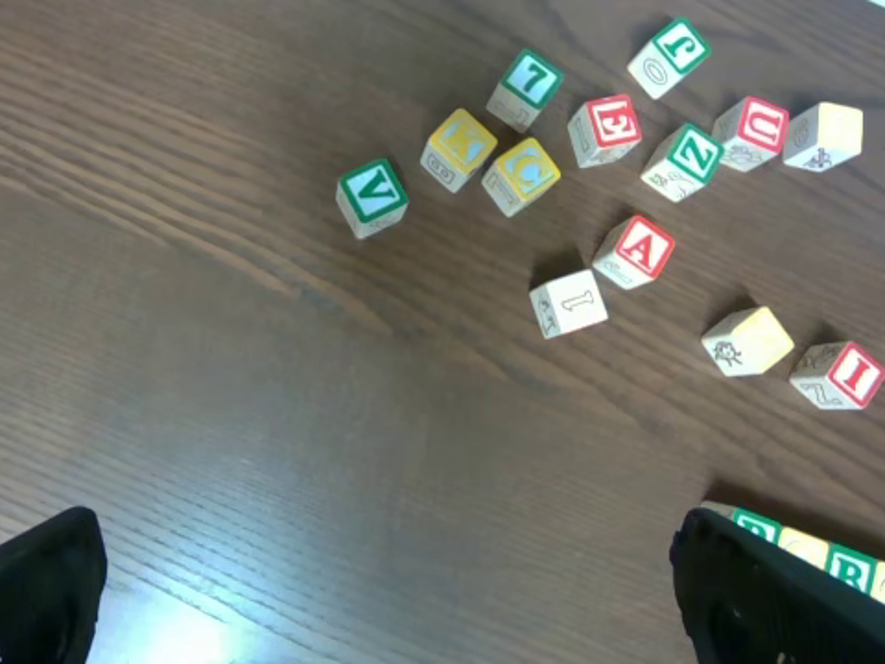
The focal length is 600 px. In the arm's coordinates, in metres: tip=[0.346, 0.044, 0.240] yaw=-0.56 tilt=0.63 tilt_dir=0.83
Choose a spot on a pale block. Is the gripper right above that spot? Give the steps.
Pale block: at (825, 141)
Going straight down, the gripper lands at: (322, 461)
Error right in the image ~ 0.305 m
Error up in the image ~ 0.198 m
Image right, in the arm's axes = (cos(yaw), sin(yaw)) = (cos(-0.56), sin(-0.56)) = (0.847, -0.531)
Image up, in the arm's axes = (-sin(yaw), cos(yaw)) = (0.531, 0.847)
Move = error right * image right + error up * image up = 0.305 * (0.847, -0.531) + 0.198 * (0.531, 0.847) = (0.363, 0.006) m
Goal = tip + move = (0.346, 0.044) + (0.363, 0.006) = (0.709, 0.050) m
Length of the move = sqrt(0.363**2 + 0.006**2) = 0.363 m
Lined up (within 0.02 m)? 0.363 >= 0.02, so no
